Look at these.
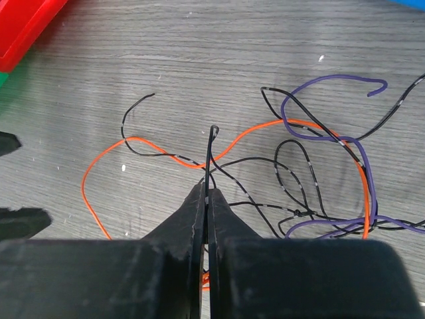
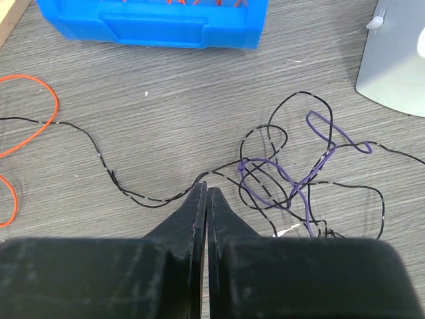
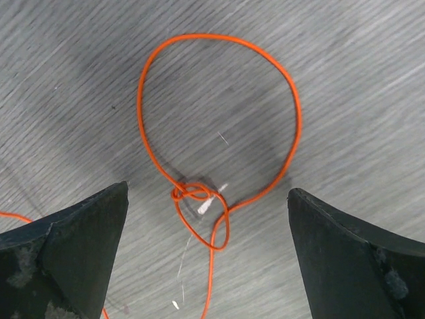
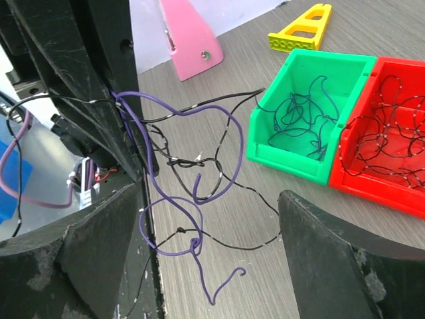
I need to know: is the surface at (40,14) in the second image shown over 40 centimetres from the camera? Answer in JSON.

{"answer": false}

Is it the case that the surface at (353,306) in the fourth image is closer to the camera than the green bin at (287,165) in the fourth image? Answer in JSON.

{"answer": true}

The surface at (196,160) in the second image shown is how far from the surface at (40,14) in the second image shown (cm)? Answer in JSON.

{"answer_cm": 19.2}

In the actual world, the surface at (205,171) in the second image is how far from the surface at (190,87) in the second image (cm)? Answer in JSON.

{"answer_cm": 7.3}

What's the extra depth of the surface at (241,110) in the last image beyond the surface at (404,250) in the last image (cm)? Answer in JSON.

{"answer_cm": 45.2}

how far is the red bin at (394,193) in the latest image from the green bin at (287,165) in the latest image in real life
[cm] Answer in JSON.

{"answer_cm": 12.6}

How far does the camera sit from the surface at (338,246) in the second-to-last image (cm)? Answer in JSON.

{"answer_cm": 9.1}

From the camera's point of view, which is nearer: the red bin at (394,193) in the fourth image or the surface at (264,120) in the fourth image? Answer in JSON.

{"answer": "red bin at (394,193) in the fourth image"}

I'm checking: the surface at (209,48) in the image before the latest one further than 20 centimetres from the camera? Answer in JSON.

{"answer": false}

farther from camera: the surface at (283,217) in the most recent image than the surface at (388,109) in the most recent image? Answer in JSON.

{"answer": false}

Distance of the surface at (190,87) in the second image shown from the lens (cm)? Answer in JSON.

{"answer_cm": 24.8}

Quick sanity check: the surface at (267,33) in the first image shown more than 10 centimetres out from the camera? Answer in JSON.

{"answer": true}

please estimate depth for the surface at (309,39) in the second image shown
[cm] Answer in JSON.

{"answer_cm": 25.1}

